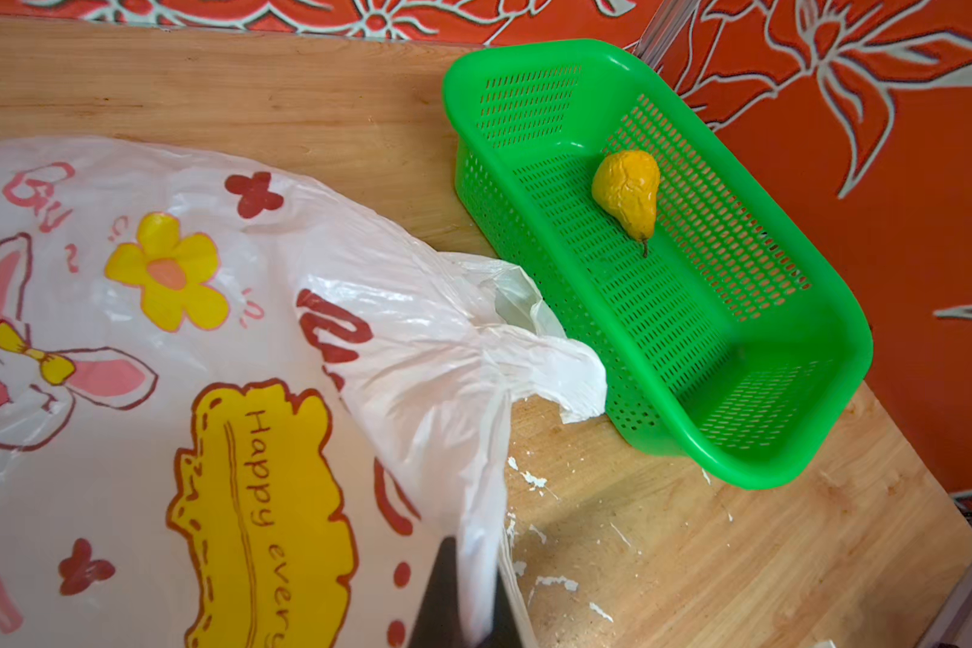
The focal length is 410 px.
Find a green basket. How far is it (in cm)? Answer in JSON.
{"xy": [724, 328], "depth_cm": 43.7}
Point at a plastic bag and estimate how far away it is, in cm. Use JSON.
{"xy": [172, 338], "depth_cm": 21.8}
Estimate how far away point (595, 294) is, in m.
0.279
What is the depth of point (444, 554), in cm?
8.5
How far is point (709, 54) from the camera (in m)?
0.610
